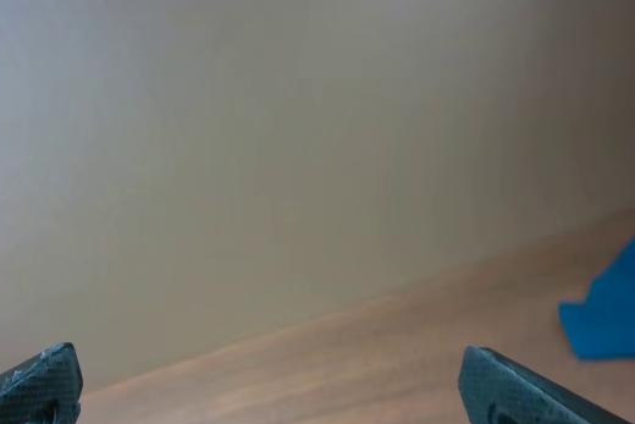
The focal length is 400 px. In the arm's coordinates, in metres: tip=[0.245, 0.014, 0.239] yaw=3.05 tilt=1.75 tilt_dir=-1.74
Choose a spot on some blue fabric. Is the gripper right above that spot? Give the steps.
Blue fabric: at (618, 325)
Where the gripper would land: below the picture
Error right in the picture ≈ 0.234 m
Error up in the picture ≈ 0.254 m
Picture right, in the arm's axes = (cos(yaw), sin(yaw)) = (cos(3.05), sin(3.05)) = (-0.996, 0.091)
Picture up, in the arm's axes = (-sin(yaw), cos(yaw)) = (-0.091, -0.996)
Move = error right × picture right + error up × picture up = 0.234 × (-0.996, 0.091) + 0.254 × (-0.091, -0.996) = (-0.256, -0.232) m
New position = tip + move = (0.245, 0.014) + (-0.256, -0.232) = (-0.011, -0.218) m
Length of the move = √((-0.256)² + (-0.232)²) = 0.345 m
Lined up (within 0.02 m)? 0.345 ≥ 0.02, so no
